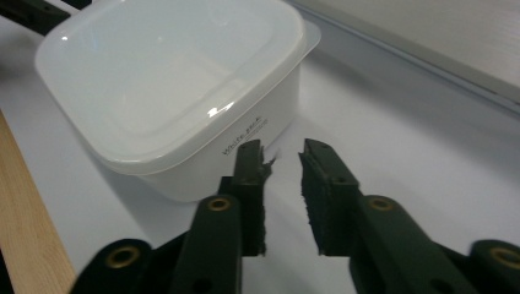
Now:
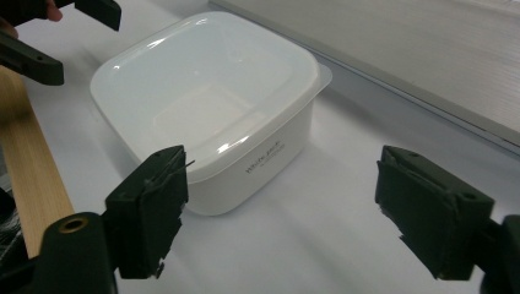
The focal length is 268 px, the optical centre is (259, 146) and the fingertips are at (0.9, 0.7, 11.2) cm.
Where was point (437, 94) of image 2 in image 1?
[442, 53]
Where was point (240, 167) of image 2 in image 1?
[216, 148]
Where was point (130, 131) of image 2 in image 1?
[85, 113]
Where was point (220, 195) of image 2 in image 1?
[197, 179]
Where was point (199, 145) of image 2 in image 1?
[167, 124]
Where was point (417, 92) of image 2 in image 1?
[419, 51]
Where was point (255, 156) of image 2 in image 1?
[232, 135]
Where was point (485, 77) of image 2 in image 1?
[498, 31]
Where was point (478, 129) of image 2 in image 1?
[488, 92]
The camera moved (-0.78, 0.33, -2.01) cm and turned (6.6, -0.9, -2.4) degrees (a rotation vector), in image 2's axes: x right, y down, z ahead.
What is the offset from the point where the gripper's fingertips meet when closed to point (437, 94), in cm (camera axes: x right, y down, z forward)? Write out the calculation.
Same point in image 1: (442, 53)
Lens distortion: small
Without the rotation = (442, 53) rotated by (-6.6, 0.9, 2.4) degrees = (445, 93)
Disparity in x = 445 - 437 = 8 px, too small to triangulate
Depth ~ 18.7 cm
Right of the camera = (x - centre x) * depth / focal length = (437 - 259) * 18.7 / 268 = 12.4 cm
Down from the camera = (y - centre y) * depth / focal length = (94 - 146) * 18.7 / 268 = -3.6 cm
From the fingertips = (right, down, depth) - fingertips = (12.4, -3.6, 18.7) - (0.9, 0.7, 11.2) = (11.5, -4.3, 7.5) cm
Between the fingers? no
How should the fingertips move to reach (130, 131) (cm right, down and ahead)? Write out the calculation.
Same point in image 1: (85, 113)
Lens distortion: small
Without the rotation = (85, 113) rotated by (-6.6, 0.9, 2.4) degrees = (93, 137)
Disparity in x = 93 - 130 = -37 px
Pixels from centre = 93 - 259 = -166 px
Depth = (focal length * move right - pixels from centre * move ahead) / disparity = (268 * (-0.78) - (-166) * (-2.01)) / (-37) = (-209.04 - 333.66) / (-37) = -542.7 / (-37) = 14.7 cm
Right of the camera = (x - centre x) * depth / focal length = (130 - 259) * 14.7 / 268 = -7.1 cm
Down from the camera = (y - centre y) * depth / focal length = (131 - 146) * 14.7 / 268 = -0.8 cm
From the fingertips = (right, down, depth) - fingertips = (-7.1, -0.8, 14.7) - (0.9, 0.7, 11.2) = (-8.0, -1.5, 3.5) cm
Between the fingers? no
